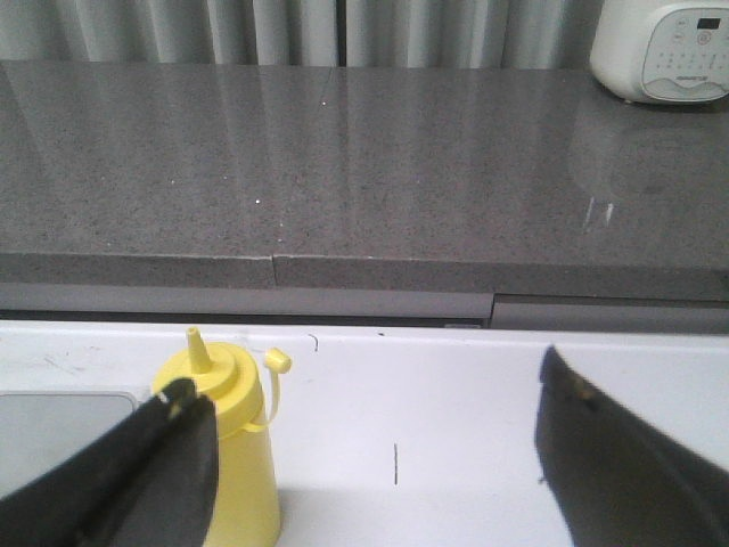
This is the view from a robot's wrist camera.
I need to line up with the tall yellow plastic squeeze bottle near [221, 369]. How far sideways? 8 cm left, more or less.
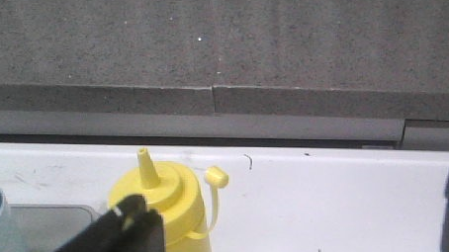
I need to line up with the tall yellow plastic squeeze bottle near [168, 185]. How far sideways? 8 cm left, more or less.
